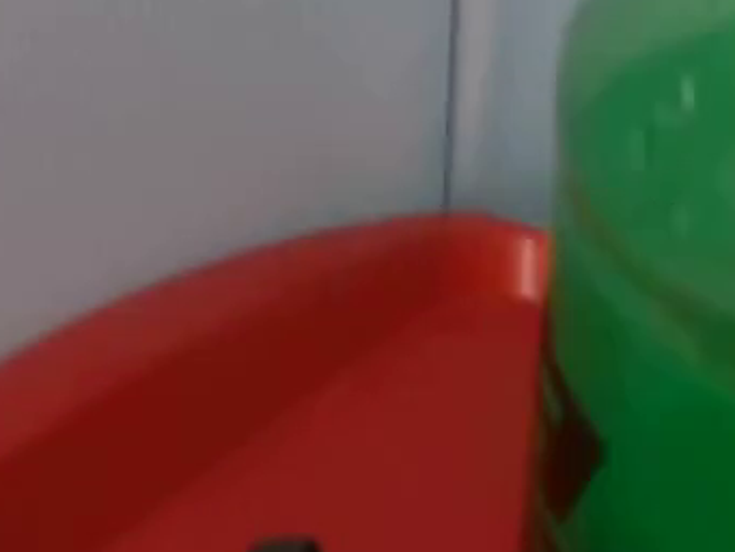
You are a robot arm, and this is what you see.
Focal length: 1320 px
Seen from the camera, the spot at pixel (39, 542) lies at a depth of 25.0 cm.
The range from the camera to the spot at pixel (462, 346) is 30.5 cm.
In camera coordinates, the spot at pixel (348, 436) has a depth of 28.2 cm.
The spot at pixel (292, 1) has a depth from the camera of 27.5 cm.
The depth at the spot at pixel (591, 89) is 36.2 cm.
The spot at pixel (591, 89) and the spot at pixel (348, 436) are 13.4 cm apart.
From the viewpoint of this photo, the spot at pixel (479, 540) is 26.0 cm away.
